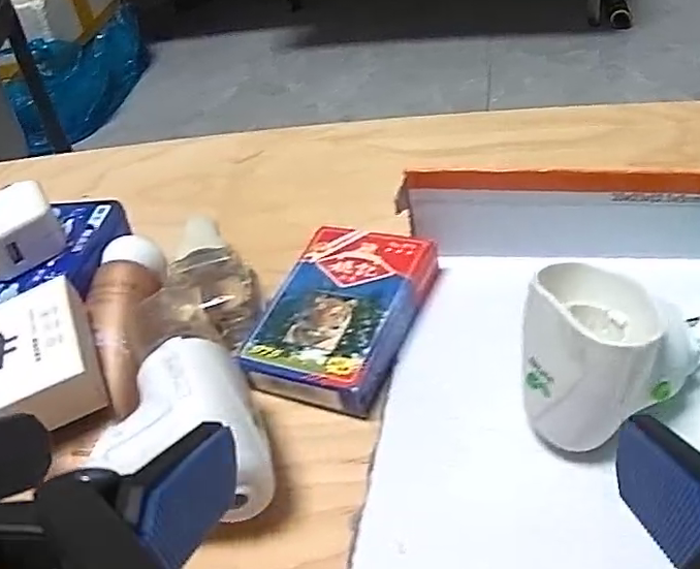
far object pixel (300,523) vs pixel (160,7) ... Pixel (160,7)
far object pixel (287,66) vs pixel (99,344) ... Pixel (287,66)
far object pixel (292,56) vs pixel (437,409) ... Pixel (292,56)
